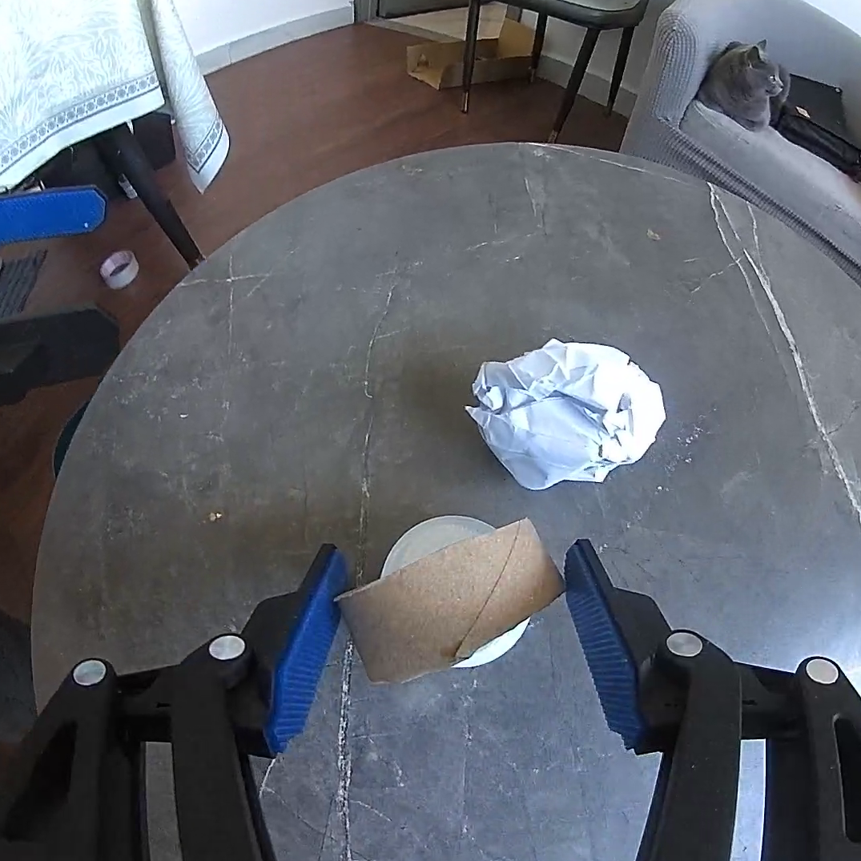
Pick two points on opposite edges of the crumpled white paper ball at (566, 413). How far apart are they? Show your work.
Actual size ≈ 4.8 cm
Edge pixels: (485, 442), (656, 383)
Apparent size = sqrt((656 - 485)^2 + (442 - 383)^2) = 181 px
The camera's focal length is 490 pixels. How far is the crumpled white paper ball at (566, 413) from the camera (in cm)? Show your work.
Distance = focal length * actual size / apparent size = 490 * 4.8 / 181 = 13.0 cm
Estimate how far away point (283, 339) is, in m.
0.172
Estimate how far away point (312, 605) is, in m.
0.092
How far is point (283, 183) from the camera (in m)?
1.009
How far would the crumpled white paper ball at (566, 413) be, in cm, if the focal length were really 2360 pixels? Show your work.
Distance = focal length * actual size / apparent size = 2360 * 4.8 / 181 = 62.6 cm
